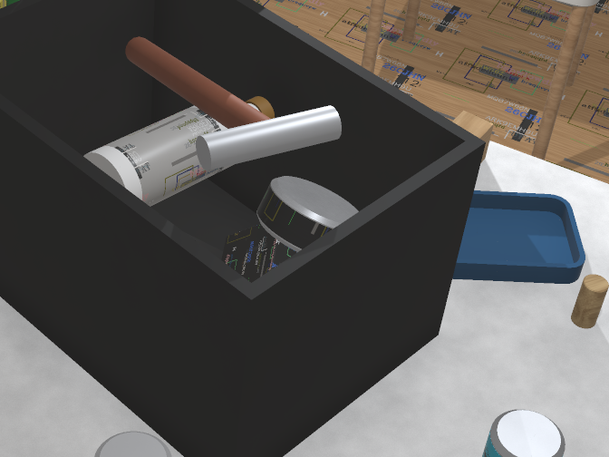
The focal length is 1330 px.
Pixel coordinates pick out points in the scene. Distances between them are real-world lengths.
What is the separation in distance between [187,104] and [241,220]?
124 mm

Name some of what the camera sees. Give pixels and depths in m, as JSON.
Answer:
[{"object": "cylinder", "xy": [589, 301], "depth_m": 1.186}, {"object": "hammer", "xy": [233, 113], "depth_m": 1.027}, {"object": "tray", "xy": [520, 239], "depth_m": 1.286}, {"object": "can", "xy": [301, 211], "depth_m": 1.034}]

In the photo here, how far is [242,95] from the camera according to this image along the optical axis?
1.207m

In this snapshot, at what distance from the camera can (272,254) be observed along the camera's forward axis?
109.1cm

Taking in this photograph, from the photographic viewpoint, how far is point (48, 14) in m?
1.138

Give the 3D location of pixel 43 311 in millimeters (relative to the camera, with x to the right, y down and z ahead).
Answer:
(-221, 70, 1118)

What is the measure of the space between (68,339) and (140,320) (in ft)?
0.422

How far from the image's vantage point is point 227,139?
3.191ft

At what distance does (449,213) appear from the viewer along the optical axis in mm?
1058

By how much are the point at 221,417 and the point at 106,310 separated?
13.1cm

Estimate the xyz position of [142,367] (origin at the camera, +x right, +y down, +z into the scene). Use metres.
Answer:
(-0.127, 0.109, 1.038)

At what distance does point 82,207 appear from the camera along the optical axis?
3.244 feet

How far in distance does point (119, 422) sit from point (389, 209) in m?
0.293

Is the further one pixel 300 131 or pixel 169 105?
pixel 169 105

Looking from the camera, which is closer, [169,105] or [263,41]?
[263,41]

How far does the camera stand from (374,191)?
1139 mm

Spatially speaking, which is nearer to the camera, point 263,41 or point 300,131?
point 300,131

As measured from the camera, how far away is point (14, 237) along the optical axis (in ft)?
3.581
